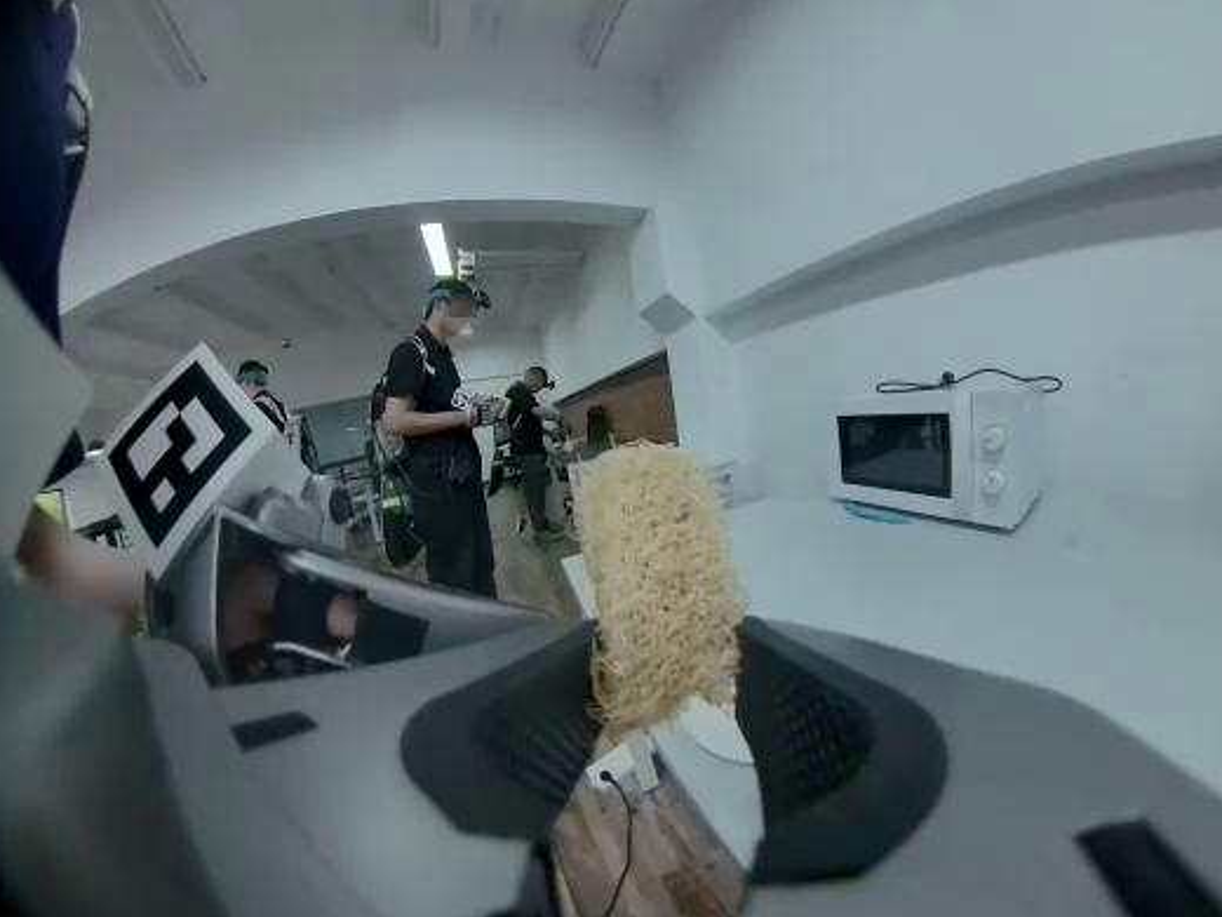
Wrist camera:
From the image, the width of the scrubber seen at <654, 577> is estimated at 4.5 cm.
